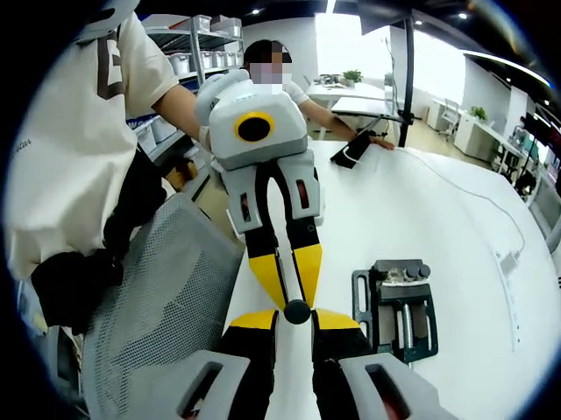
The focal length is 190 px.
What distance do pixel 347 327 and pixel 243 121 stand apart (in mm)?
133

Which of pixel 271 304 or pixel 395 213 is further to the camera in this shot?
pixel 395 213

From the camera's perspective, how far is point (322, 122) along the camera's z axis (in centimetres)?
74.9

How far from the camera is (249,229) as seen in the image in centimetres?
14.3

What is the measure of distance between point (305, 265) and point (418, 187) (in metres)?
0.45

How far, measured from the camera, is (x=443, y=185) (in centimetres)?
41.1

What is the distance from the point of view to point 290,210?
148 millimetres

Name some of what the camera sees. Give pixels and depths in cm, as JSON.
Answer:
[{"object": "vise", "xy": [399, 301], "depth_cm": 19.6}]

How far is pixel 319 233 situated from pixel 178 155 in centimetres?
184.4

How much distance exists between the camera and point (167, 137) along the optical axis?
1.17 meters

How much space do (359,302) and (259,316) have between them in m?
0.20

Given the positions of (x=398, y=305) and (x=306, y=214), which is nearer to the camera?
(x=306, y=214)

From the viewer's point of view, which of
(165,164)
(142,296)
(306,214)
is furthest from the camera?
(165,164)

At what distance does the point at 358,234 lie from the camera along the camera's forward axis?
32.8 centimetres

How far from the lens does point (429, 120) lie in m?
2.92

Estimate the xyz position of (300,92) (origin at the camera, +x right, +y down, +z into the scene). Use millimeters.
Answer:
(49, -628, 740)

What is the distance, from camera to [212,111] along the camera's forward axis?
0.10 meters

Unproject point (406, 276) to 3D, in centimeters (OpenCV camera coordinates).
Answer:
(15.8, 7.4, 21.0)
